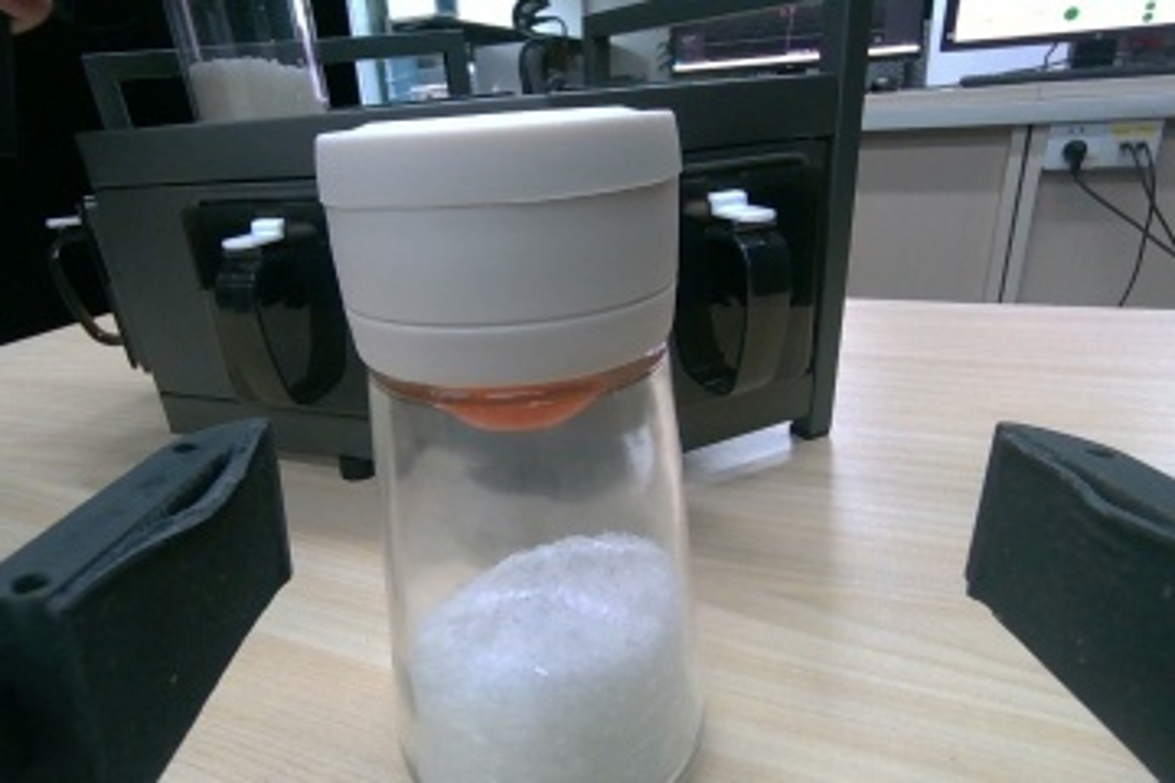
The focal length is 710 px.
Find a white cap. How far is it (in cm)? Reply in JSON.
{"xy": [501, 213], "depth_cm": 9.7}
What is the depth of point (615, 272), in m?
0.104
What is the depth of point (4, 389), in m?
0.431
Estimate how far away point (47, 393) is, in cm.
41.9
